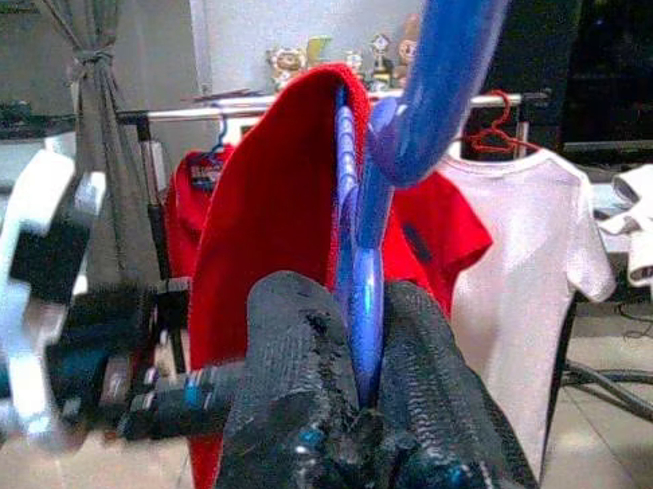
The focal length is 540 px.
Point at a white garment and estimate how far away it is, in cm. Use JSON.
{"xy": [531, 200], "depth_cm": 97.4}
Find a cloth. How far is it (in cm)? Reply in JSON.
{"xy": [272, 223], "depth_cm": 22.4}
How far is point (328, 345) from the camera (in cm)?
7.1
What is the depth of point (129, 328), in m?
0.22
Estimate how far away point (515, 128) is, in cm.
99.0
